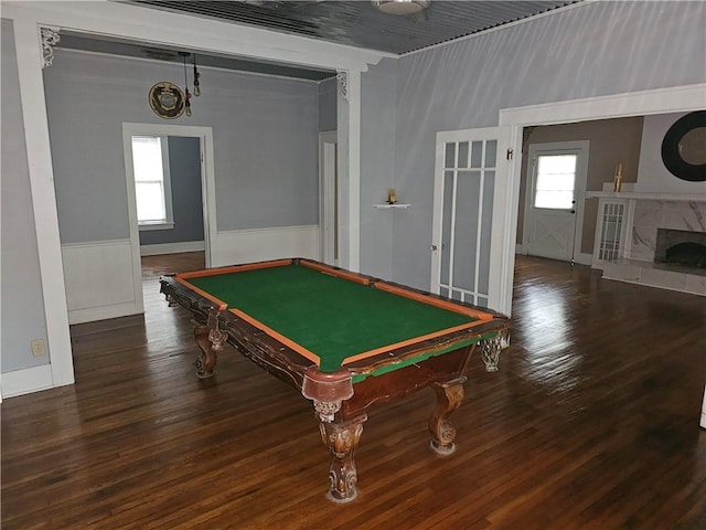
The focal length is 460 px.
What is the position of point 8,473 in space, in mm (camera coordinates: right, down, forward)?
(-1790, 1080, 2396)

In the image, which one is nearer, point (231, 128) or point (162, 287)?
point (162, 287)

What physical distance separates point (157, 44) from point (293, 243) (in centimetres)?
332

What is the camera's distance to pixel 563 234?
8.37 metres

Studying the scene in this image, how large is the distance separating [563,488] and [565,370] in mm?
1591

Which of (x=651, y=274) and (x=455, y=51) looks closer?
(x=455, y=51)

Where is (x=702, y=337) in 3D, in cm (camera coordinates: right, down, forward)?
(339, 70, 448)

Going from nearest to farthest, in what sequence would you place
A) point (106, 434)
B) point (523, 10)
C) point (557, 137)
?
1. point (106, 434)
2. point (523, 10)
3. point (557, 137)

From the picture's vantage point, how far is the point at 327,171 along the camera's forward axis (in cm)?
639

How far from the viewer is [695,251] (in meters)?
6.60

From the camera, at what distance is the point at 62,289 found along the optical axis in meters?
3.31

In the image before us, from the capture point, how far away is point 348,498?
2203mm

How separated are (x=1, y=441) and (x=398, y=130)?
417 cm

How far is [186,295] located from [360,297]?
1.07 meters

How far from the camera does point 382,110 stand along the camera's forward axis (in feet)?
15.8

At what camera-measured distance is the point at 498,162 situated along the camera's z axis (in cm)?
387

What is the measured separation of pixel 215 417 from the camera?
296 cm

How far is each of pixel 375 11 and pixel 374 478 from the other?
313cm

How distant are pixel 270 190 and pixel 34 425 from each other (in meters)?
3.98

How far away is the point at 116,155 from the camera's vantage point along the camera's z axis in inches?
191

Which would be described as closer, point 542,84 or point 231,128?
point 542,84

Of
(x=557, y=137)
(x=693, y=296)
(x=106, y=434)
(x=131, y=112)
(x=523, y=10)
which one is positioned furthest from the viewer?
(x=557, y=137)

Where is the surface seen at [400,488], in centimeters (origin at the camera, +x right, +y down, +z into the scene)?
(24, 111, 229)
